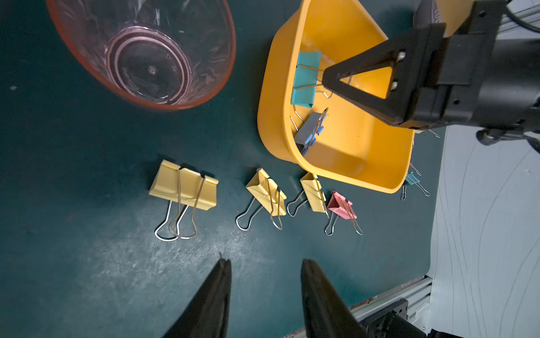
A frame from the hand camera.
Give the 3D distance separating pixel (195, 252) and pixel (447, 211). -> 73.9 centimeters
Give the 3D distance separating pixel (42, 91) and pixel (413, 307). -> 78.6 centimeters
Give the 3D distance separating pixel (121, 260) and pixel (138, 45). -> 15.5 centimeters
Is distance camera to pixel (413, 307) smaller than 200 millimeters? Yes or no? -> no
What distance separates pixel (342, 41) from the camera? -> 22.9 centimeters
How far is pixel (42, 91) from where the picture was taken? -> 11.9 centimeters
